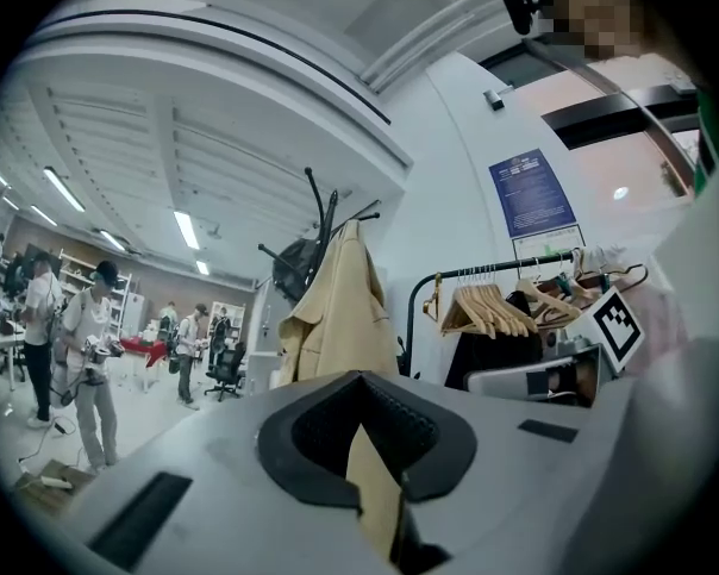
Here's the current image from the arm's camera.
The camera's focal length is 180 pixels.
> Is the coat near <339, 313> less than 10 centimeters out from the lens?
no
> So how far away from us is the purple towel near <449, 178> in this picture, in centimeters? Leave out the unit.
not in this picture
